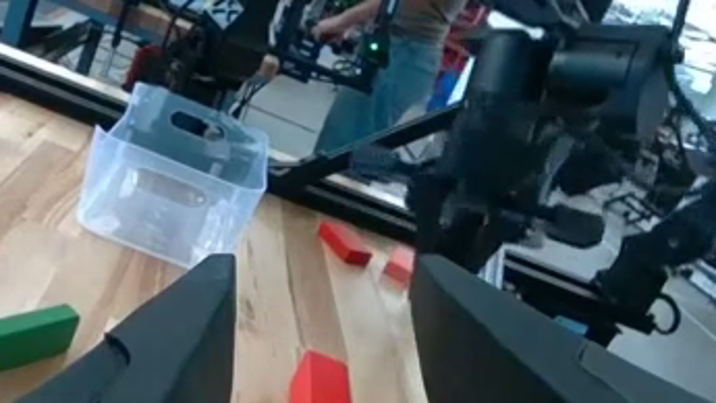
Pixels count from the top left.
(1) From the camera, how far is point (349,312)? Tell me briefly.
Solution: Roughly 57.9 cm from the viewpoint.
(2) How far away from the viewer does point (480,40) sit? Tell me briefly.
Solution: That's 52.3 cm.
(3) depth of point (32,291)
Tell me briefly.
Solution: Roughly 40.0 cm.
(4) Compare the depth of point (598,296) and point (229,98). Which is farther? Tell me briefly.
Solution: Point (598,296) is further.
(5) What is the true 3D distance from point (349,312) to point (548,366)? Tell me briefly.
Solution: Somewhere around 51.1 cm.
(6) Camera-to-point (218,374) range? Tell me briefly.
Solution: The camera is 8.5 cm from point (218,374).
(7) Depth to point (548,366), please. Tell me briefly.
Solution: I'd estimate 7.4 cm.
